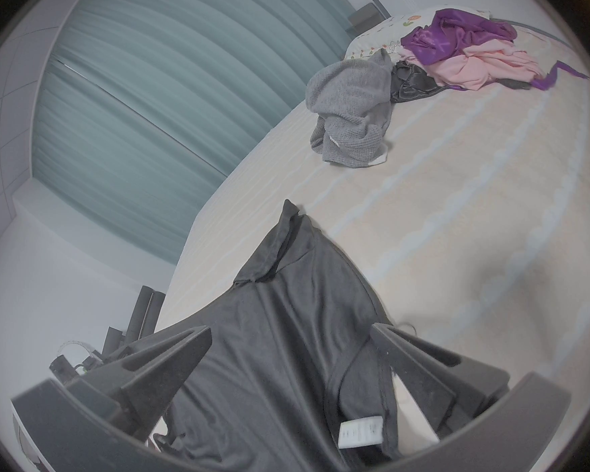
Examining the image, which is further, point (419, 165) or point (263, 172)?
point (263, 172)

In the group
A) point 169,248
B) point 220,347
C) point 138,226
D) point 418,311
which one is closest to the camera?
point 418,311

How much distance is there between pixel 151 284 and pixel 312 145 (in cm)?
251.5

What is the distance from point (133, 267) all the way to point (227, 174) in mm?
1756

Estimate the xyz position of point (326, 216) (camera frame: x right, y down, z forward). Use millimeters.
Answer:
(44, -27, 241)

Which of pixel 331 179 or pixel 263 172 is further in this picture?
pixel 263 172

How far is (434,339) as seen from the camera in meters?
0.10

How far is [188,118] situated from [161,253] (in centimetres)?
182.6

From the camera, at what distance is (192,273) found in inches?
22.55

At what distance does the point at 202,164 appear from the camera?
4.371 ft

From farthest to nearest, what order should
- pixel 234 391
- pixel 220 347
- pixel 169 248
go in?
pixel 169 248 → pixel 220 347 → pixel 234 391

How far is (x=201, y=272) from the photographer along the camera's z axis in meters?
0.49

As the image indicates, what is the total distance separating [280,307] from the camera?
204 mm

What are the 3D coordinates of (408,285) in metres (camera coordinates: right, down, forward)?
(0.096, 0.041, 0.129)

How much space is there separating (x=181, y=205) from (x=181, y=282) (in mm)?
1267

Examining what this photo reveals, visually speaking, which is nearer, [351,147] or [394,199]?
[394,199]

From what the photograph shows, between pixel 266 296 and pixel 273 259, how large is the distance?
0.175 feet

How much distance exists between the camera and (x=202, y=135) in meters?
1.17

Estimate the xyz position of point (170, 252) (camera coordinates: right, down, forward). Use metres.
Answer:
(-1.692, 0.222, 2.036)

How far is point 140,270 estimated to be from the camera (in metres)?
1.73

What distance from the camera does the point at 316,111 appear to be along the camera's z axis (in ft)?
0.87

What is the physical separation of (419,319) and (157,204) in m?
2.12

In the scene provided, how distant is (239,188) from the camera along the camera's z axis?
69.4 centimetres
